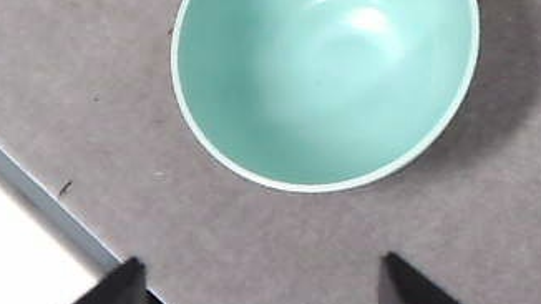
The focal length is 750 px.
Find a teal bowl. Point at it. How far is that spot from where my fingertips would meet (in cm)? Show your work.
Where the fingertips would meet: pixel (264, 280), depth ≈ 12.3 cm
Teal bowl: pixel (324, 35), depth ≈ 34.0 cm
Forward = object depth - fingertip depth = 34.0 - 12.3 = 21.7 cm
Right of the fingertips ≈ 2.9 cm
Down from the fingertips ≈ -5.9 cm
Distance = sqrt(forward^2 + right^2 + down^2) = sqrt(21.7^2 + 2.9^2 + (-5.9)^2) = 22.7 cm
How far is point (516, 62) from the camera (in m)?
0.314
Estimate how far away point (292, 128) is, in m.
0.330
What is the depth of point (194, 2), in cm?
30.7
